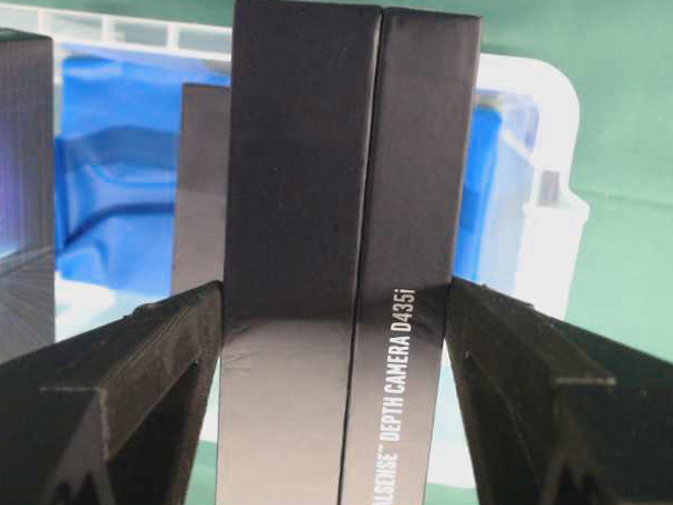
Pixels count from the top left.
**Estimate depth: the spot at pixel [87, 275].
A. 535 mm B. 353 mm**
A.

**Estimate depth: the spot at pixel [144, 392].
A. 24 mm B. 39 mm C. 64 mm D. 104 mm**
D.

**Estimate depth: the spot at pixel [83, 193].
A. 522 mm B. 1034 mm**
A.

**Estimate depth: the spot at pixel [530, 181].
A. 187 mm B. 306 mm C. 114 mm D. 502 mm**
B.

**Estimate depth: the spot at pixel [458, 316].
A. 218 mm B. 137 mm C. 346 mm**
B.

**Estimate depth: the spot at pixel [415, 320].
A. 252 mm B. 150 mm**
B.

